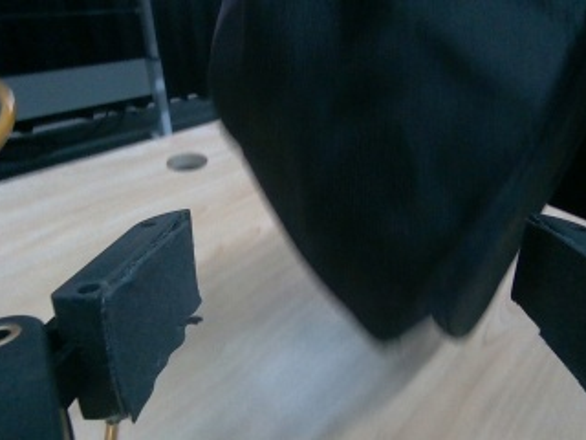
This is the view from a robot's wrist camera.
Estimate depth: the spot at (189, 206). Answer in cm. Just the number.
42.8
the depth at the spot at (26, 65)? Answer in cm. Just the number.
171.9
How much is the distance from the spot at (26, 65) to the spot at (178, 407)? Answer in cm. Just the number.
195.5
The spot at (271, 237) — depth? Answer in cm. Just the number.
38.7
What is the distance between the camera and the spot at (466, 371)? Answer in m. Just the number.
0.265
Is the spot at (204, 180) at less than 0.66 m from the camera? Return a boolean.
True
